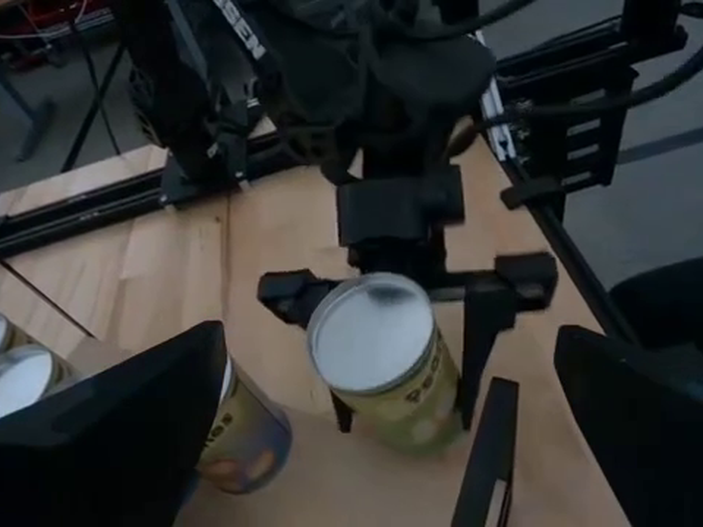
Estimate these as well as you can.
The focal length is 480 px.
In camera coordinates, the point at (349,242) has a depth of 25.9 cm.
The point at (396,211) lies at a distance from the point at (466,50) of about 10.1 cm.
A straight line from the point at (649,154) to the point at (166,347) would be 188.1 cm long.
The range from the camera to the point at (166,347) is 8.8 cm.
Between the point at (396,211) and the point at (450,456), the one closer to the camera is the point at (396,211).
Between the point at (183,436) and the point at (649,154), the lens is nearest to the point at (183,436).
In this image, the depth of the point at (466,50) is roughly 26.4 cm.
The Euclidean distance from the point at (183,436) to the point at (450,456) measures 26.5 cm.
